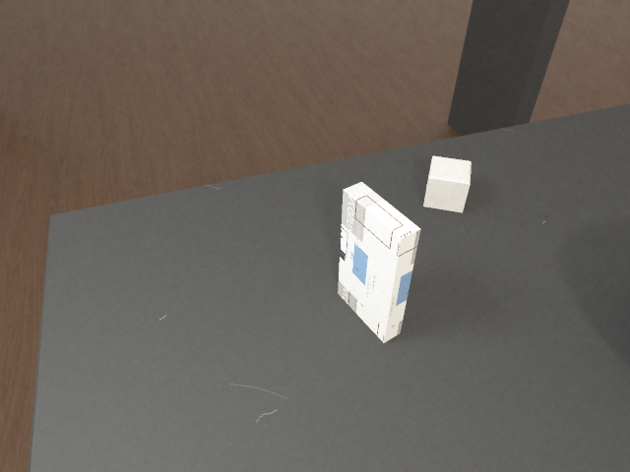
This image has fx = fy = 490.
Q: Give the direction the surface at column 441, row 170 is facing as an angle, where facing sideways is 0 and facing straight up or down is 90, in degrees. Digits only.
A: 90
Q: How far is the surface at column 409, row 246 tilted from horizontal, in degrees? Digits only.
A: 90
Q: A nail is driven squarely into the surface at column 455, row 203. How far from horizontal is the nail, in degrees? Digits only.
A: 0
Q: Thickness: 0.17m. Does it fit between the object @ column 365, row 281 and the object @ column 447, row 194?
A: Nope
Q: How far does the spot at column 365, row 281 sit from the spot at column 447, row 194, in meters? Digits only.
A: 0.13
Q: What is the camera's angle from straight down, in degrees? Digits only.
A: 47
